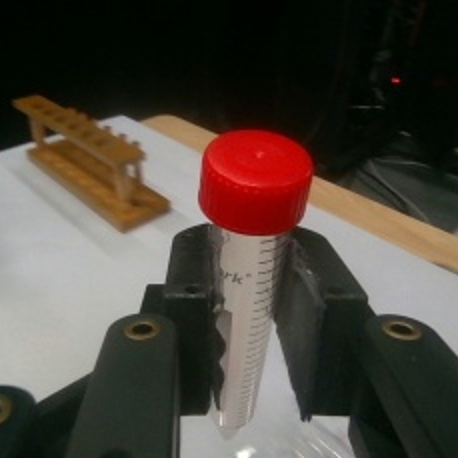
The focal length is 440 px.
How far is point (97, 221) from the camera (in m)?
0.48
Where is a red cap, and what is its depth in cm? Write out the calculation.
Pixel: (259, 165)
Edge pixels: (202, 172), (306, 193)
Apparent size = √((306 - 202)² + (193 - 172)²) = 106 px
Real size ≈ 1.9 cm
Depth = focal length · real size / apparent size = 440 · 1.9 / 106 = 7.9 cm
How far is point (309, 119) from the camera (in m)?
1.61
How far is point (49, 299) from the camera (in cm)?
38.5
